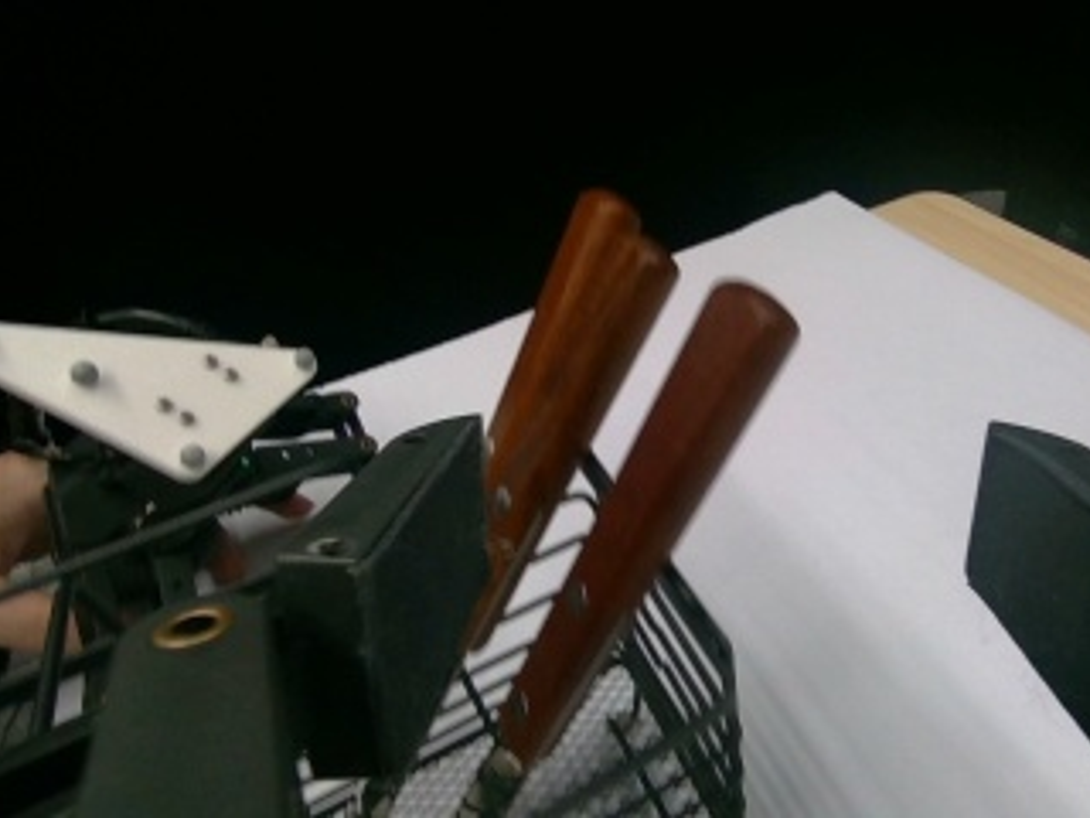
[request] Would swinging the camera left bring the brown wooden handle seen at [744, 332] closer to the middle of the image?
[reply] no
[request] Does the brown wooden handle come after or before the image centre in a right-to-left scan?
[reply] before
